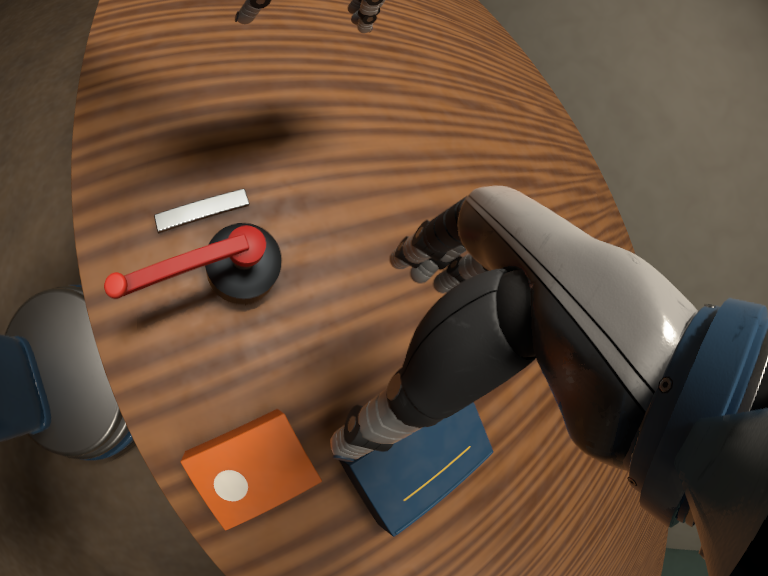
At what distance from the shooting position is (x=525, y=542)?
51.2cm

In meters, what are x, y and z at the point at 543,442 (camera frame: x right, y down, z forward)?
(0.364, 0.353, 0.598)

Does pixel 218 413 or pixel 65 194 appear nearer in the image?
pixel 218 413

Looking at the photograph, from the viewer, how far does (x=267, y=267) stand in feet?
1.215

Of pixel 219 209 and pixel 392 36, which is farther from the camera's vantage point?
pixel 392 36

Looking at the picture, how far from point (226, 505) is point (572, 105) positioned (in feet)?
13.417

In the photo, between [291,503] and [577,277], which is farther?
[291,503]

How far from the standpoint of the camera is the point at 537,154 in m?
0.903

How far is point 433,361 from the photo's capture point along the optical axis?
113 mm

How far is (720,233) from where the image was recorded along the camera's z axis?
1829 millimetres

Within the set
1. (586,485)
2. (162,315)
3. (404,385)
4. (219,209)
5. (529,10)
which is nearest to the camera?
(404,385)

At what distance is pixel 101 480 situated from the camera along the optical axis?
69.4 centimetres

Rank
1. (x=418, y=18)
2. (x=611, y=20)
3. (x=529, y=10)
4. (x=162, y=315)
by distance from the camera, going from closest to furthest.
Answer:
(x=162, y=315), (x=418, y=18), (x=611, y=20), (x=529, y=10)

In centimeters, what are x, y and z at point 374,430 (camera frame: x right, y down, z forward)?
(-0.5, 7.2, 14.8)

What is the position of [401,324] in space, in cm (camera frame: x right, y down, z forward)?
(2.8, 5.7, 49.5)

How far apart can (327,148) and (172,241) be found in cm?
30.1

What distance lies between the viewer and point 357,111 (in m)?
0.565

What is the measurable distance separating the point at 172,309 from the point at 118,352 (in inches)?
3.75

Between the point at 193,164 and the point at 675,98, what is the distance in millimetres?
3828

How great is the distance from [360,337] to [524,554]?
0.666 metres

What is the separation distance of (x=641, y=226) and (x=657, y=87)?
5.047 ft

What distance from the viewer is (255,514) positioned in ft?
0.920

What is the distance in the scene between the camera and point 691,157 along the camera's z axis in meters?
1.860
